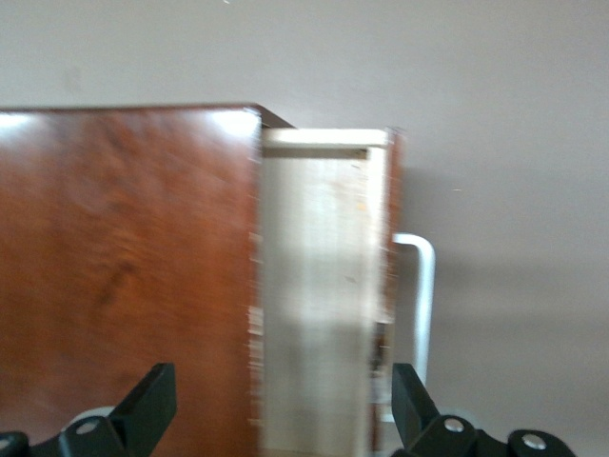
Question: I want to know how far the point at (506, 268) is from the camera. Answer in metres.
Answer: 0.43 metres.

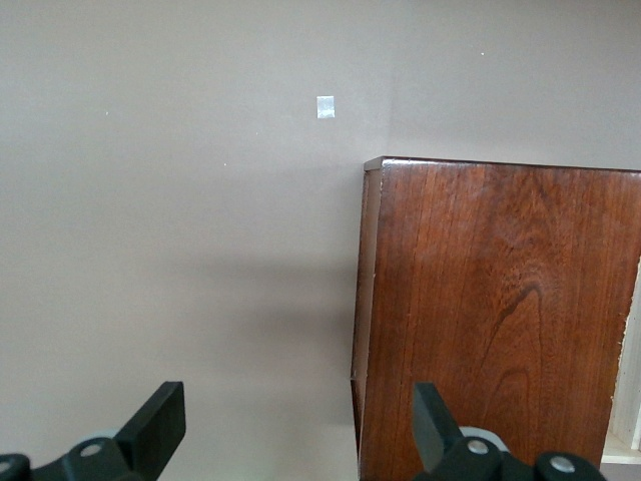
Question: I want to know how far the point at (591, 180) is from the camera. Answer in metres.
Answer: 0.36 metres.

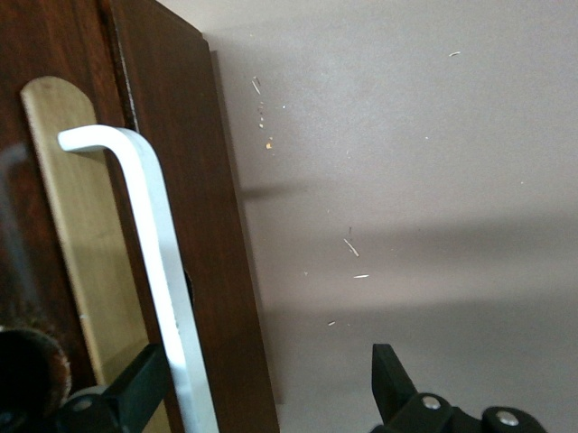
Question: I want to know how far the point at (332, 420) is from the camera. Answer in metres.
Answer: 0.30 metres.

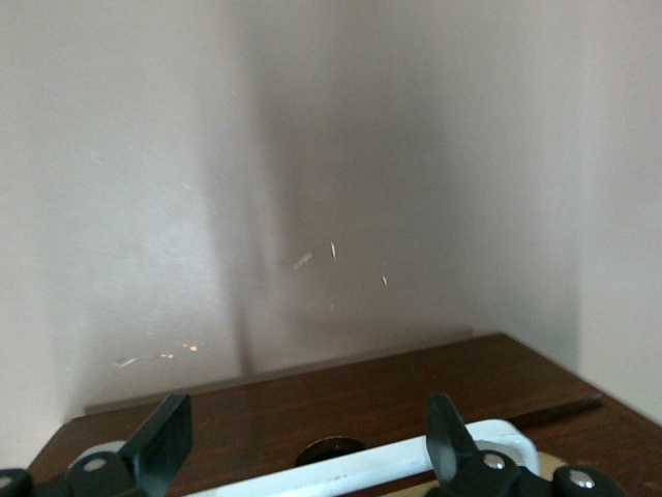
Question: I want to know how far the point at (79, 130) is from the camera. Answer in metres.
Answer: 0.25 metres.

